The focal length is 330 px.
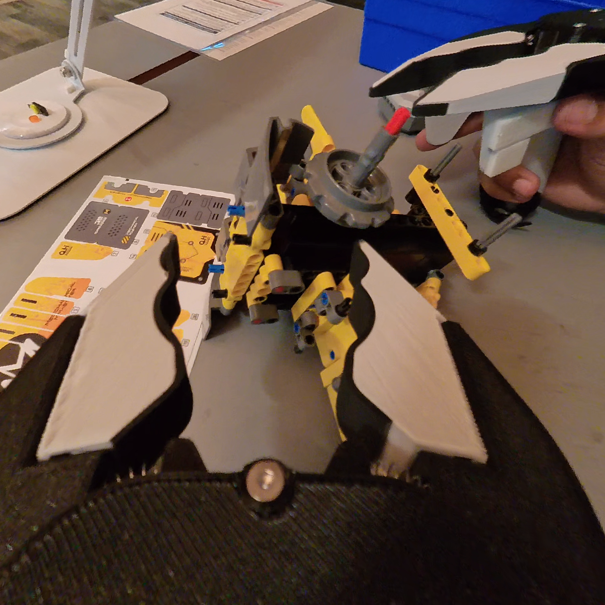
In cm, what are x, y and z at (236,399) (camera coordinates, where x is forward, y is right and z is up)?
(18.7, -3.8, -5.3)

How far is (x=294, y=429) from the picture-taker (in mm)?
183

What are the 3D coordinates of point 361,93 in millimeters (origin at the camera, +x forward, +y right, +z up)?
(374, 67, 246)

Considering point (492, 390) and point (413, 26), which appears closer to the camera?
point (492, 390)

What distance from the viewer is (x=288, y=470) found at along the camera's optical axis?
57 millimetres

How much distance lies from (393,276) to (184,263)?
16.4 cm

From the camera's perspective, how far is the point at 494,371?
0.082 meters

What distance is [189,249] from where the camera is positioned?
9.20 inches

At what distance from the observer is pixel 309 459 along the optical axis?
0.581ft

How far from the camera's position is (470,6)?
313 millimetres

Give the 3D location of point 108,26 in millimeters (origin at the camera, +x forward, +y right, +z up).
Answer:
(413, -280, 396)

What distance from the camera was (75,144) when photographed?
0.900ft

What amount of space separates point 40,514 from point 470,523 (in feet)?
0.213

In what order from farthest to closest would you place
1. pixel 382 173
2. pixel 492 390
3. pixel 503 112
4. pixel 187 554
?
1. pixel 503 112
2. pixel 382 173
3. pixel 492 390
4. pixel 187 554

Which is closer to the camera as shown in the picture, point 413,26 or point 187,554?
point 187,554

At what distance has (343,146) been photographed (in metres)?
0.318

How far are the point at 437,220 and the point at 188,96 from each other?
1.048 ft

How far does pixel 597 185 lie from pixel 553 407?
0.499ft

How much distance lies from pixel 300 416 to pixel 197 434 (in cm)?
5.5

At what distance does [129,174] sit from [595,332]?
0.366 meters

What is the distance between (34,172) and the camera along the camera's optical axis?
0.823ft

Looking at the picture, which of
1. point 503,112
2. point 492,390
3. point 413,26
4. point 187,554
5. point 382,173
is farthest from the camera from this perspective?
point 413,26
